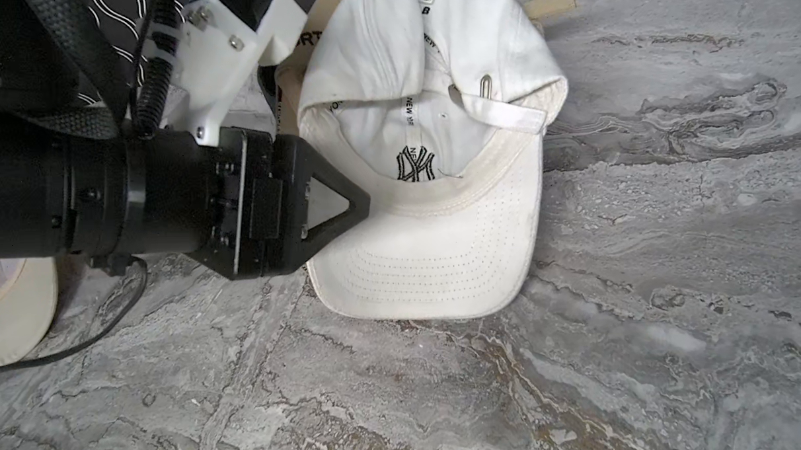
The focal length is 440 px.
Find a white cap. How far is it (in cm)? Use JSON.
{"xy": [431, 101], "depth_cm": 35.8}
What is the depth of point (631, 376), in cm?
29.5
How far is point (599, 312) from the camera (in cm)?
32.1
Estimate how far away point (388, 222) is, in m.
0.343
